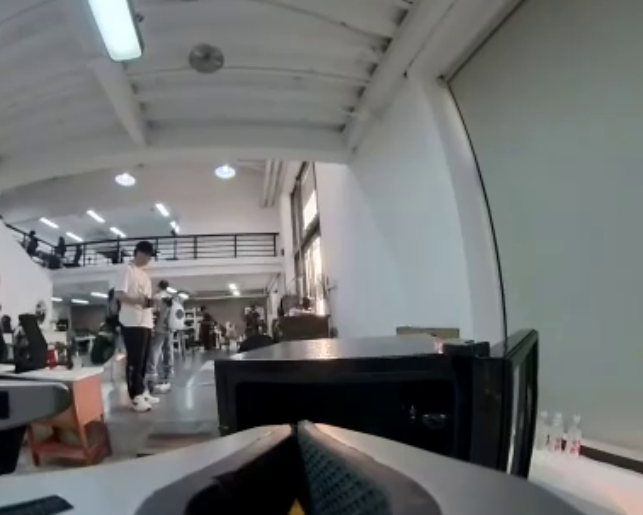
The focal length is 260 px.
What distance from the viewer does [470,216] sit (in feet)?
4.505

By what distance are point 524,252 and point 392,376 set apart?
1.323m

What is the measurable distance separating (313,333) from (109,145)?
2.816 meters

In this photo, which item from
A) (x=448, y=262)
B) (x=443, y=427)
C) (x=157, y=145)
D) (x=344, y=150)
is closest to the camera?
(x=443, y=427)

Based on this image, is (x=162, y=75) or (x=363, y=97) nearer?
(x=162, y=75)

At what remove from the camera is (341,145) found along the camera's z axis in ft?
8.827

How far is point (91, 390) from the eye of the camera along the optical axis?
4.668 feet

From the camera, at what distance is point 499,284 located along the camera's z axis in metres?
1.315

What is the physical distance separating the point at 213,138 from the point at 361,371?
8.555 ft

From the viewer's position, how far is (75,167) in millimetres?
1919

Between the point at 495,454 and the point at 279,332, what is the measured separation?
2.383m

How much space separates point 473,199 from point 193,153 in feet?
7.796

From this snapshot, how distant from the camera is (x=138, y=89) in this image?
1688 mm

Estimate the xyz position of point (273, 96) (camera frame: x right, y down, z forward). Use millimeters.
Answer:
(-399, -1453, 2139)

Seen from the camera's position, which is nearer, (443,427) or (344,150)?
(443,427)

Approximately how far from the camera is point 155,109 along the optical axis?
1954 millimetres

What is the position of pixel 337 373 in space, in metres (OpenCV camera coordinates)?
(0.024, 0.157, 0.330)

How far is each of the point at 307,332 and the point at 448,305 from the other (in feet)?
4.966

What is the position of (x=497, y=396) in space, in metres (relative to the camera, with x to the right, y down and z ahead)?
(0.204, 0.149, 0.238)

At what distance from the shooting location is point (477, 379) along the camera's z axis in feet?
0.851

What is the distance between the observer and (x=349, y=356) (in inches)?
13.59

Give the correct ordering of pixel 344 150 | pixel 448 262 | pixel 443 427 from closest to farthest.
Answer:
pixel 443 427 < pixel 448 262 < pixel 344 150

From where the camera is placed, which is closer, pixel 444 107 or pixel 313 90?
pixel 444 107
